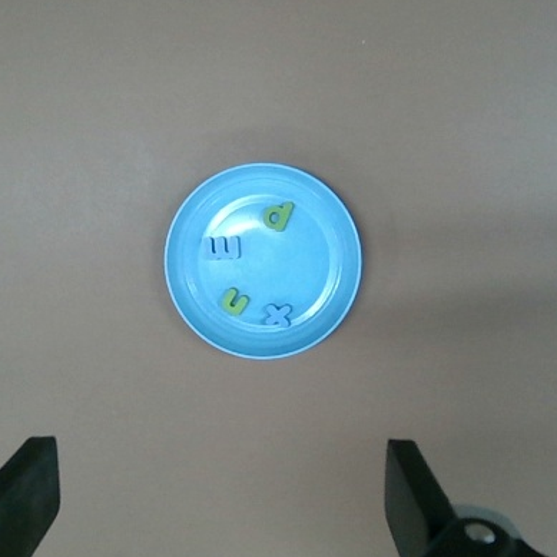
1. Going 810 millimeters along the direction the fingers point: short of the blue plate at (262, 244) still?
no
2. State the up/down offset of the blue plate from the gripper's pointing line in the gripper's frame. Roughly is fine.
up: 43 millimeters
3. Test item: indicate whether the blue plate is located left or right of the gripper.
right
